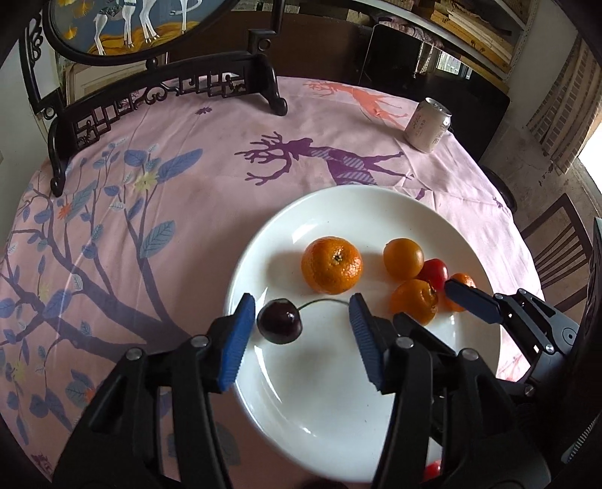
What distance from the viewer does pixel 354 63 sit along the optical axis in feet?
2.562

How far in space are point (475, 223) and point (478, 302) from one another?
0.201 metres

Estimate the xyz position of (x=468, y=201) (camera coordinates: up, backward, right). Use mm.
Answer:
(58, -289, 261)

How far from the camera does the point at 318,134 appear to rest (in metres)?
0.309

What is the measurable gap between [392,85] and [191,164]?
8.761 feet

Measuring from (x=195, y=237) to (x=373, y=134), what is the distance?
12.21 inches

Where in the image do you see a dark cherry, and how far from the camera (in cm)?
[279,321], 13.7 cm

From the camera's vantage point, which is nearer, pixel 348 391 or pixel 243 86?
pixel 348 391

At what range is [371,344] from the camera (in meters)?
0.082

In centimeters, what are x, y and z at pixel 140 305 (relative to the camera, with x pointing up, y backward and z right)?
(-5.4, -14.9, -13.1)

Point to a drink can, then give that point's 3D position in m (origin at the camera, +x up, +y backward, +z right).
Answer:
(429, 126), at (0.185, -0.306, 0.212)

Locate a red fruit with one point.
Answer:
(432, 469)

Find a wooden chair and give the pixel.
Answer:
(557, 241)

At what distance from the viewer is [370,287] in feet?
0.619

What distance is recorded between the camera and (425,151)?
34.4cm

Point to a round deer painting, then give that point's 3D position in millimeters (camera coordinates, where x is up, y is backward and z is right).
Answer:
(166, 87), at (228, -247, -202)

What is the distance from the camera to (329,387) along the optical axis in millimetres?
141

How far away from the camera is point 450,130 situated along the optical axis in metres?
0.979

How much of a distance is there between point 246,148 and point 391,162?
0.658 feet

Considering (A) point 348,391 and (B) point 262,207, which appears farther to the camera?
(B) point 262,207

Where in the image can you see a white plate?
[376, 433]

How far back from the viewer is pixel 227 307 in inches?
5.22
